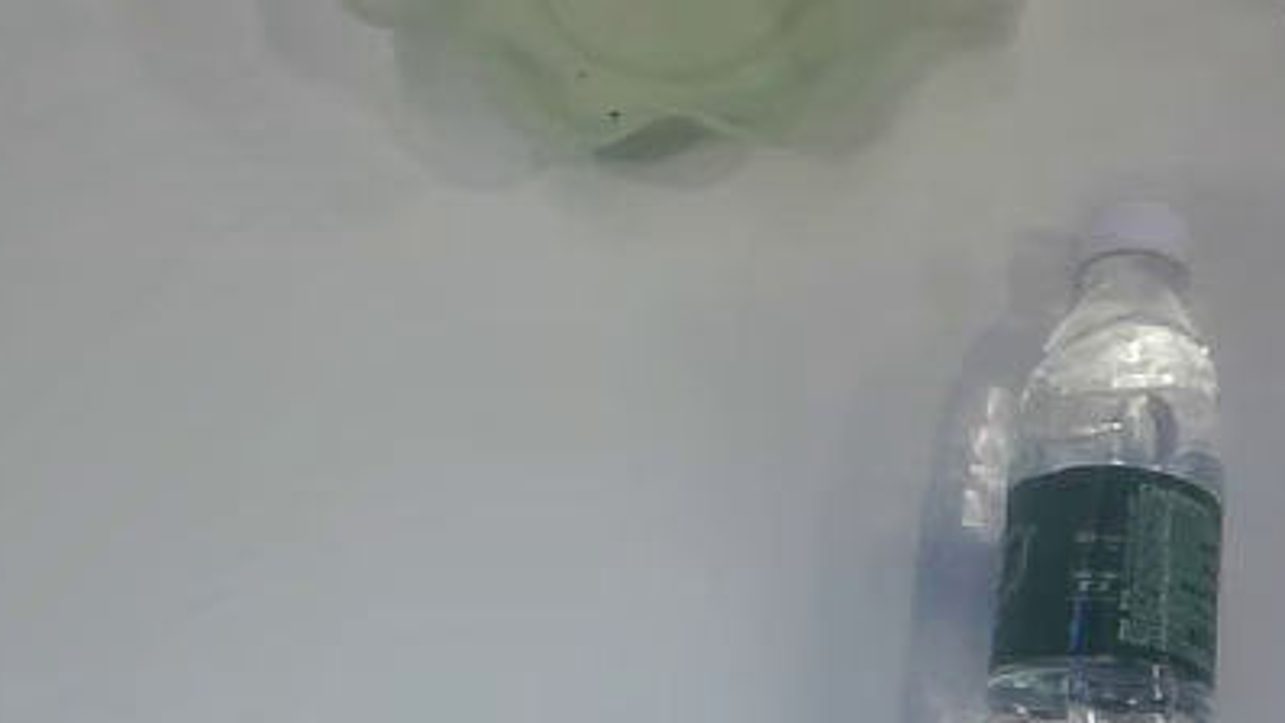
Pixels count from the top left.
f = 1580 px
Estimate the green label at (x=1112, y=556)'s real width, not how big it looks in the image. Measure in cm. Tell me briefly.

Somewhere near 5.6 cm.

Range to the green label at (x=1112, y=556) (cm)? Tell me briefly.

About 41.1 cm.

